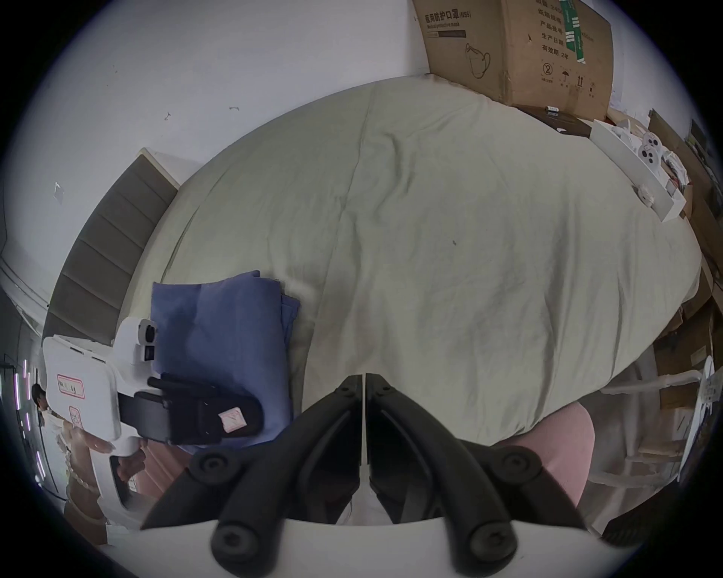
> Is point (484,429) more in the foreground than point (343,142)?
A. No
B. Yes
B
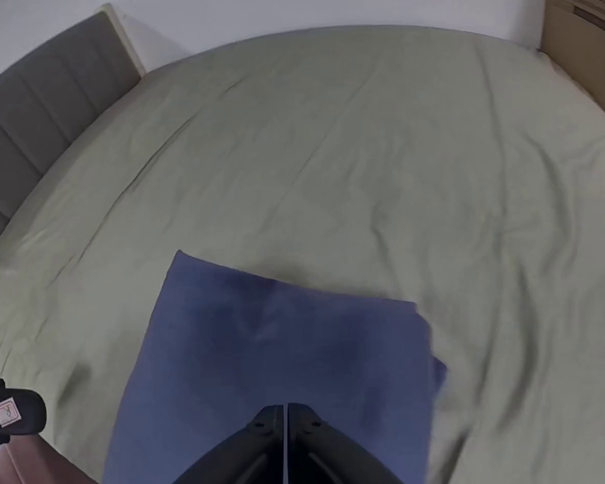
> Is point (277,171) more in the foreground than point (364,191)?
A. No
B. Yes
A
